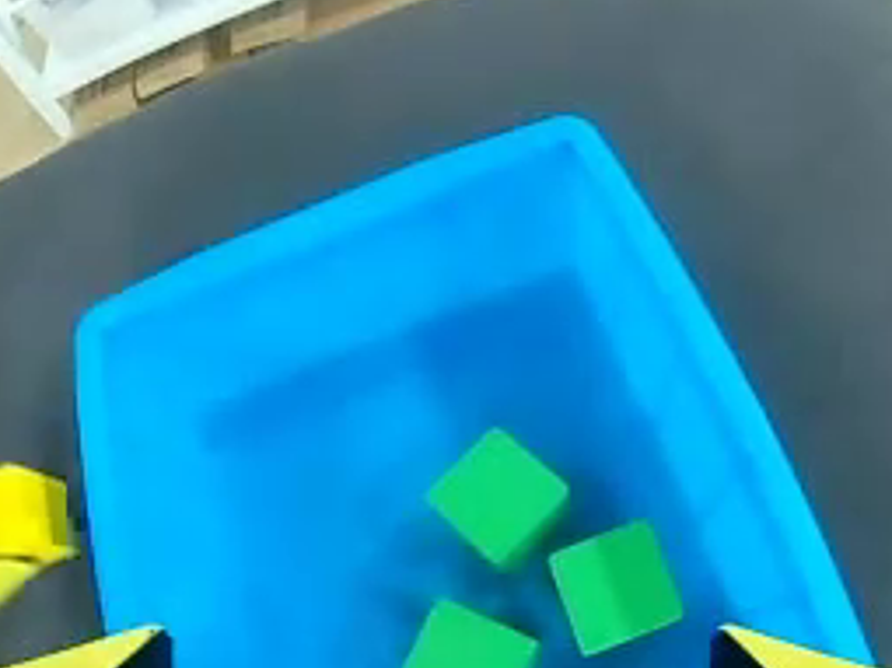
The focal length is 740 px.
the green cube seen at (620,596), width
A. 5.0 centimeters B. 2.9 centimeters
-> B
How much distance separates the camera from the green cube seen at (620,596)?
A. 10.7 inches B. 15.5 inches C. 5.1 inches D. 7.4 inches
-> D
